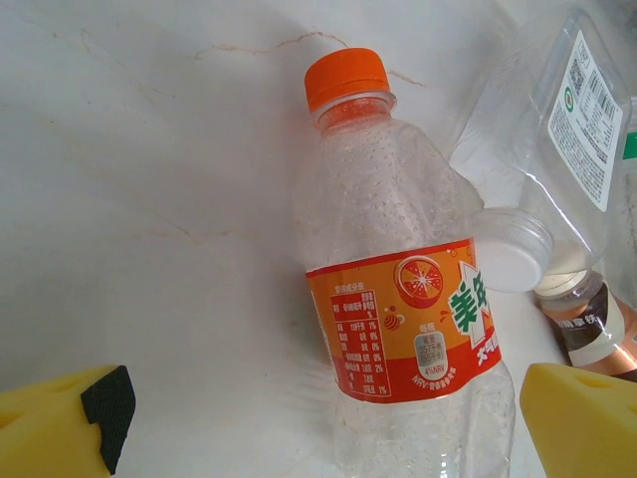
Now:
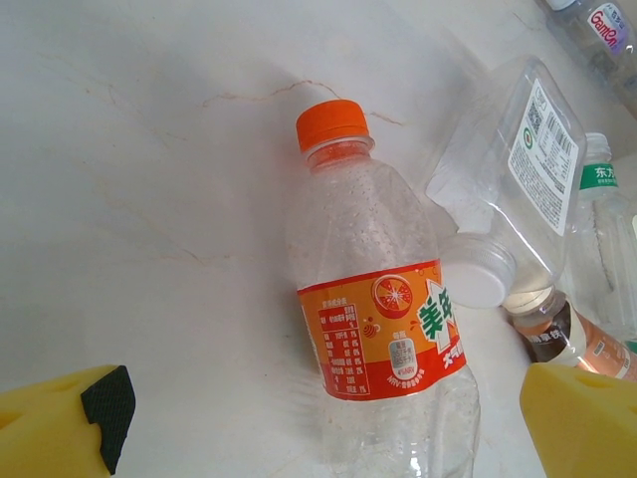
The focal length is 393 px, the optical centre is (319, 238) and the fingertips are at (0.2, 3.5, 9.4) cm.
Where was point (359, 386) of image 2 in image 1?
[378, 386]
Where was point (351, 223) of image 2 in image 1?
[371, 194]
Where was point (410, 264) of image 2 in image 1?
[441, 243]
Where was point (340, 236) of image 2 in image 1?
[357, 209]
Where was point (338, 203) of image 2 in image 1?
[355, 170]
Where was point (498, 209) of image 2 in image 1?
[535, 180]
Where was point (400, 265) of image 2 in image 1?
[429, 244]
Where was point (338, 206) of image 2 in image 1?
[355, 174]
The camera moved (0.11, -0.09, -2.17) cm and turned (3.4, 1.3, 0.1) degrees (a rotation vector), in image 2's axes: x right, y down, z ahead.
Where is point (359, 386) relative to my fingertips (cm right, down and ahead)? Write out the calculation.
Same point in image 1: (378, 386)
Lens distortion: small
Without the rotation = (378, 386) rotated by (-3.4, -1.3, -0.1) degrees = (371, 413)
Shift in y = 413 − 386 = 27 px
Pixels from centre = 413 − 238 = 175 px
Depth = (focal length × move down − pixels from centre × move ahead) ÷ shift = (393 × (-0.09) − 175 × (-2.17)) ÷ 27 = (-35.37 − (-379.75)) ÷ 27 = 344.38 ÷ 27 = 12.8 cm
Right of the camera = (x − centre x) × depth ÷ focal length = (359 − 319) × 12.8 ÷ 393 = 1.3 cm
Down from the camera = (y − centre y) × depth ÷ focal length = (386 − 238) × 12.8 ÷ 393 = 4.8 cm
Offset = (right, down, depth) − fingertips = (1.3, 4.8, 12.8) − (0.2, 3.5, 9.4) = (1.1, 1.3, 3.4) cm
Between the fingers? no
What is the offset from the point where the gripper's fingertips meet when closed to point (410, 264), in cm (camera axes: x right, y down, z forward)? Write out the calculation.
Same point in image 1: (441, 243)
Lens distortion: small
Without the rotation = (441, 243) rotated by (-3.4, -1.3, -0.1) degrees = (432, 266)
Shift in x = 432 − 410 = 22 px
Pixels from centre = 432 − 319 = 113 px
Depth = (focal length × move right − pixels from centre × move ahead) ÷ shift = (393 × 0.11 − 113 × (-2.17)) ÷ 22 = (43.23 − (-245.21)) ÷ 22 = 288.44 ÷ 22 = 13.1 cm
Right of the camera = (x − centre x) × depth ÷ focal length = (410 − 319) × 13.1 ÷ 393 = 3.0 cm
Down from the camera = (y − centre y) × depth ÷ focal length = (264 − 238) × 13.1 ÷ 393 = 0.9 cm
Offset = (right, down, depth) − fingertips = (3.0, 0.9, 13.1) − (0.2, 3.5, 9.4) = (2.8, -2.6, 3.7) cm
Between the fingers? no
